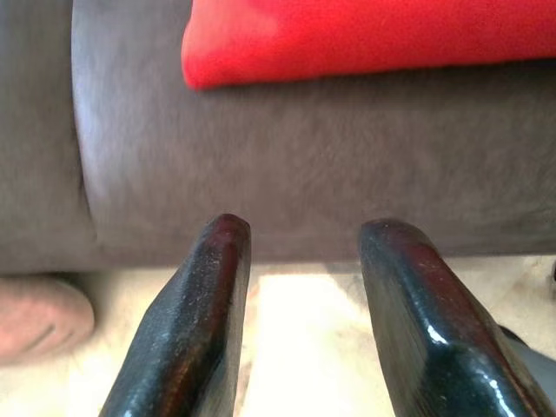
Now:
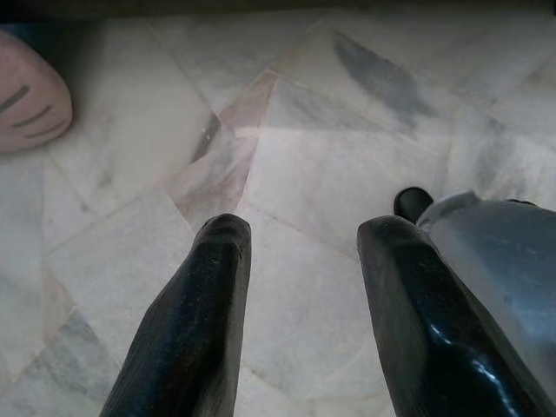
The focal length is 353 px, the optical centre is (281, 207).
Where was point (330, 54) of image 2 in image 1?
[318, 269]
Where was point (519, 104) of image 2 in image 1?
[507, 320]
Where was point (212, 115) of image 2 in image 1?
hidden
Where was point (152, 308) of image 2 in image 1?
on the gripper
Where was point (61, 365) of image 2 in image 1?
out of view
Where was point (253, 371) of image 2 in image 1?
out of view
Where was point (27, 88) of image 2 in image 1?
[54, 322]
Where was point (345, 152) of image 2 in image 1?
[339, 365]
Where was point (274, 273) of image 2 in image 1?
out of view
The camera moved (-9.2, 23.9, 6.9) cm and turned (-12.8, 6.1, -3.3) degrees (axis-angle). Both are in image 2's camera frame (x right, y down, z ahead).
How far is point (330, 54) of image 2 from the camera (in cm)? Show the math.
In image 1: (318, 269)
Lens distortion: small
Corrected for the turn = (318, 269) rotated by (12.8, -6.1, 3.3) degrees = (279, 190)
Disparity in y = 190 - 54 = 136 px
Pixels from centre = 190 - 207 = -17 px
Depth = (focal length * move down - pixels from centre * move ahead) / disparity = (353 * 23.9 - (-17) * 6.9) / 136 = (8436.7 - (-117.3)) / 136 = 8554 / 136 = 62.9 cm
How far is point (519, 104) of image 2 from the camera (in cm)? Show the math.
In image 1: (507, 320)
Lens distortion: small
Corrected for the turn = (507, 320) rotated by (12.8, -6.1, 3.3) degrees = (445, 244)
Disparity in y = 244 - 104 = 140 px
Pixels from centre = 244 - 207 = 37 px
Depth = (focal length * move down - pixels from centre * move ahead) / disparity = (353 * 23.9 - 37 * 6.9) / 140 = (8436.7 - 255.3) / 140 = 8181.4 / 140 = 58.4 cm
